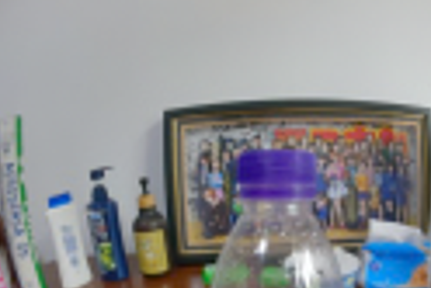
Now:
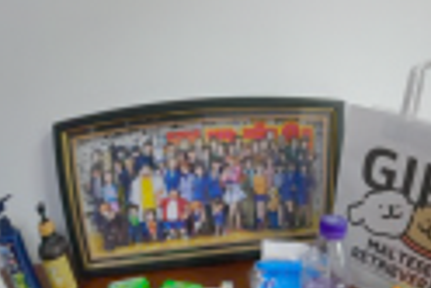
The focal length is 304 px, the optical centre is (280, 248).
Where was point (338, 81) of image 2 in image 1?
[423, 96]
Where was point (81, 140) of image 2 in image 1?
[190, 130]
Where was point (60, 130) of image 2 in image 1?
[171, 117]
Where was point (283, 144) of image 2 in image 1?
[381, 146]
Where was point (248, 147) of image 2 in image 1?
[350, 147]
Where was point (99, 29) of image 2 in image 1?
[207, 37]
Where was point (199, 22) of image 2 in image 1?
[299, 38]
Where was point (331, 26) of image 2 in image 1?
[410, 46]
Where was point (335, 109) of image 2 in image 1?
[425, 116]
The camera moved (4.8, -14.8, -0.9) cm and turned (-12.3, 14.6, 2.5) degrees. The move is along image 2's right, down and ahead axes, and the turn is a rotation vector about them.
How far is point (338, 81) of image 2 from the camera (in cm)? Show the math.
Same point in image 1: (423, 96)
Lens distortion: too large to triangulate
Estimated depth ≈ 61.8 cm
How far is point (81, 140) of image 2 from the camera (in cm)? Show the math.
Same point in image 1: (190, 130)
Lens distortion: too large to triangulate
Estimated depth ≈ 47.5 cm
